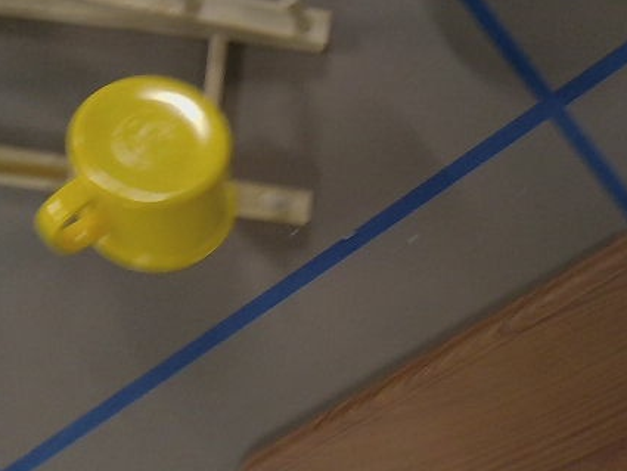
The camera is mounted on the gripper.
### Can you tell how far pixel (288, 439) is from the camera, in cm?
Relative to the camera, pixel (288, 439) sits at a depth of 38.5 cm.

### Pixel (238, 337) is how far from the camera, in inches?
Pixel (238, 337) appears at a camera distance of 15.7 in.

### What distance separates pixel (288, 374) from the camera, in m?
Pixel (288, 374) is at a depth of 0.395 m.

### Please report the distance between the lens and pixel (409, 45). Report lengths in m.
The depth of pixel (409, 45) is 0.384 m.

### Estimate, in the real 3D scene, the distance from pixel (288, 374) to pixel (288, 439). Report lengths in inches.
The 3D distance between pixel (288, 374) and pixel (288, 439) comes to 1.4 in.

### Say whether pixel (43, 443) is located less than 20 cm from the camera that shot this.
no

